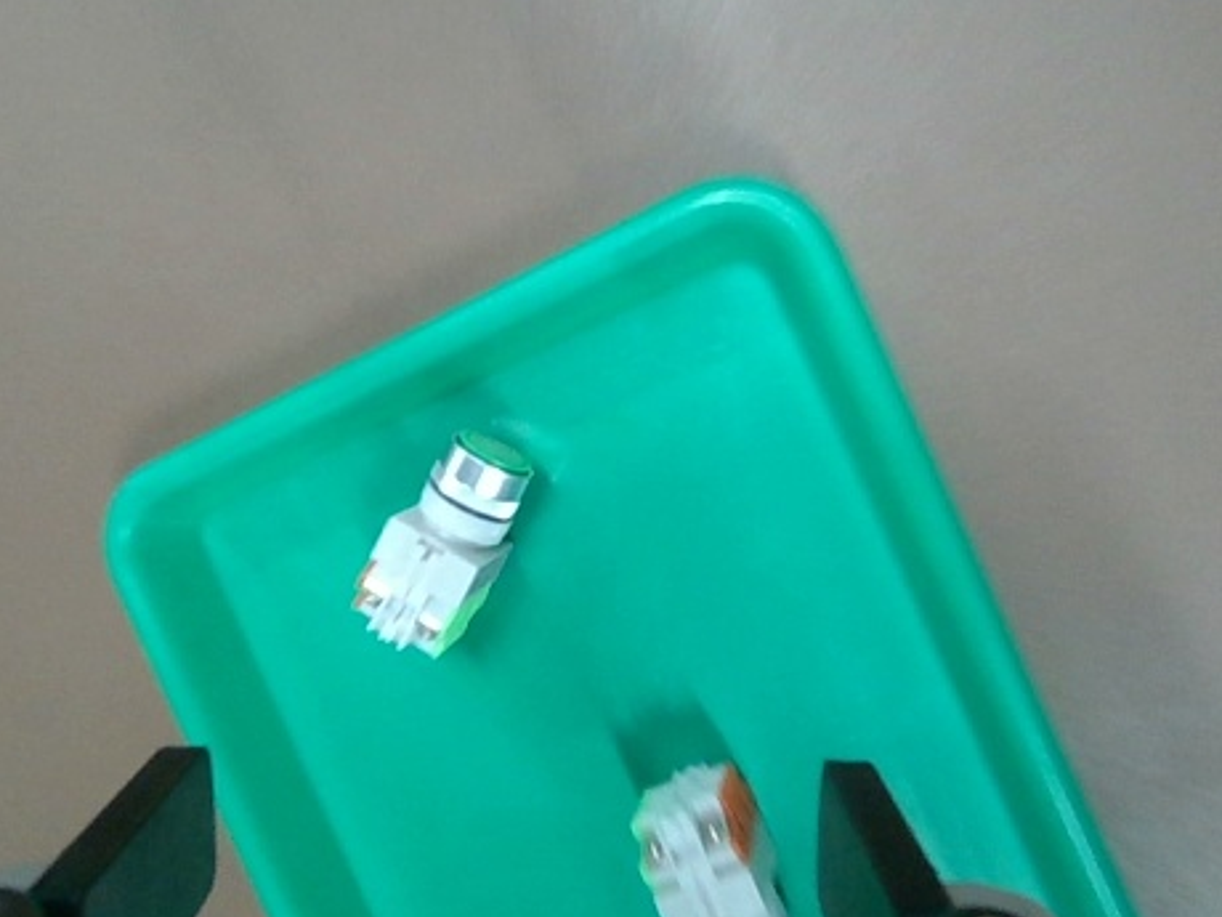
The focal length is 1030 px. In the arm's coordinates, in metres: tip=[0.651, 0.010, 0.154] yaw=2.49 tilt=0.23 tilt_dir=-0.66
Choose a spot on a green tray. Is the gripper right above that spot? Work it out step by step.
Green tray: at (742, 575)
Where the gripper would land: (665, 587)
Error right in the image ~ 0.023 m
Error up in the image ~ 0.004 m
Image right, in the arm's axes = (cos(yaw), sin(yaw)) = (cos(2.49), sin(2.49)) = (-0.795, 0.606)
Image up, in the arm's axes = (-sin(yaw), cos(yaw)) = (-0.606, -0.795)
Move = error right * image right + error up * image up = 0.023 * (-0.795, 0.606) + 0.004 * (-0.606, -0.795) = (-0.021, 0.011) m
Goal = tip + move = (0.651, 0.010) + (-0.021, 0.011) = (0.630, 0.021) m
Length of the move = sqrt((-0.021)**2 + 0.011**2) = 0.024 m
Lined up (within 0.02 m)? 0.024 >= 0.02, so no
